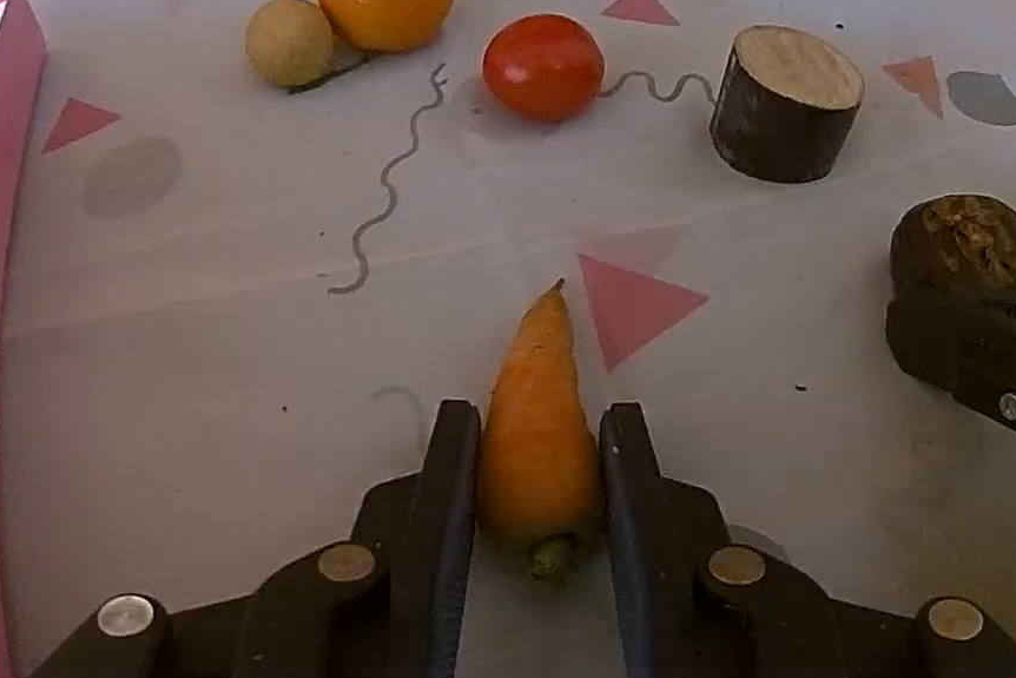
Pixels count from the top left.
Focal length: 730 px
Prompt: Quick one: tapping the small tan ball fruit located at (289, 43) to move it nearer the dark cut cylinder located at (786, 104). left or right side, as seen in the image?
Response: left

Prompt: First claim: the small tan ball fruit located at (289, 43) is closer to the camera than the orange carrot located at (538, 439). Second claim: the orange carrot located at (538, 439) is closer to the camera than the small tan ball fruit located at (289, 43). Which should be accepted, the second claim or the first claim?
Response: the second claim

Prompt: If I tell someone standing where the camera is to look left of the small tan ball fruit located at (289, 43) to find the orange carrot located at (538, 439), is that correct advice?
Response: no

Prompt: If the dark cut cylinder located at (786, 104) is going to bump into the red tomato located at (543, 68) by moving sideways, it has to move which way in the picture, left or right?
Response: left

